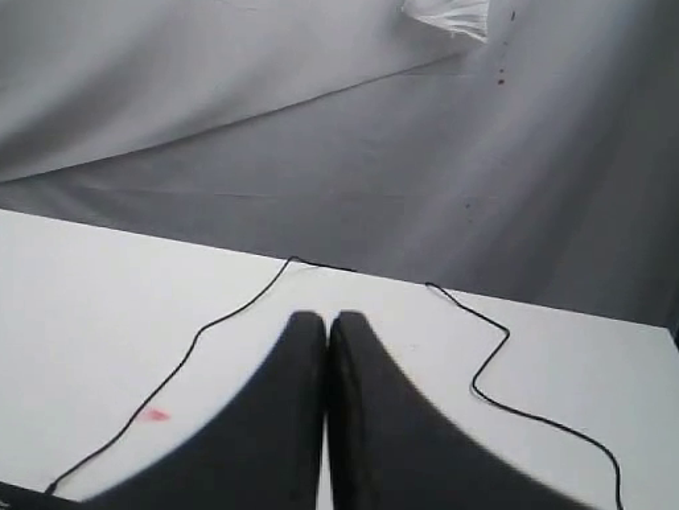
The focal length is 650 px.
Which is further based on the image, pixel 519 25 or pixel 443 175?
pixel 443 175

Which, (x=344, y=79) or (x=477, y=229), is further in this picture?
(x=477, y=229)

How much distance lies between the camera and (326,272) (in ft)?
2.538

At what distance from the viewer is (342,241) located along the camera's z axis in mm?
1343

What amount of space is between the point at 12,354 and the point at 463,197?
89.2 centimetres

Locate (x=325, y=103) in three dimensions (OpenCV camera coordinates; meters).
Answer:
(-0.026, -0.286, 1.212)

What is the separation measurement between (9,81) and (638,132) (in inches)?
46.76

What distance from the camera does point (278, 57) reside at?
46.35 inches

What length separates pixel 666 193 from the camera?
1.222 metres

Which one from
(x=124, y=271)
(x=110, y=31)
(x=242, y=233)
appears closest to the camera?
(x=124, y=271)

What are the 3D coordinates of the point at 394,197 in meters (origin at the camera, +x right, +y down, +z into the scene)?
(0.109, -0.114, 1.287)

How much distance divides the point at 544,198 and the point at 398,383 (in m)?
1.236

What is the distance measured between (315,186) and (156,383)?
0.767m

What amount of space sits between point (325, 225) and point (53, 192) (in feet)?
1.917

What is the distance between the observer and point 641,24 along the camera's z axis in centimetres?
110.5

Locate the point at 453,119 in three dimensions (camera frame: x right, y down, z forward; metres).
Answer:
(0.213, -0.252, 1.206)

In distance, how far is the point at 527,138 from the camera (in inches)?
47.66

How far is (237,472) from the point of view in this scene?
0.216ft

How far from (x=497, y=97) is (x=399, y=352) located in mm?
694

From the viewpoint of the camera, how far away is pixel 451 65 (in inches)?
45.71

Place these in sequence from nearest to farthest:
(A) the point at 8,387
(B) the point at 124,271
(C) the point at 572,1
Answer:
(A) the point at 8,387 < (B) the point at 124,271 < (C) the point at 572,1

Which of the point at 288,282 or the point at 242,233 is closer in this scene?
the point at 288,282

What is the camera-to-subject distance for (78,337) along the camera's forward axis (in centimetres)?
62.1
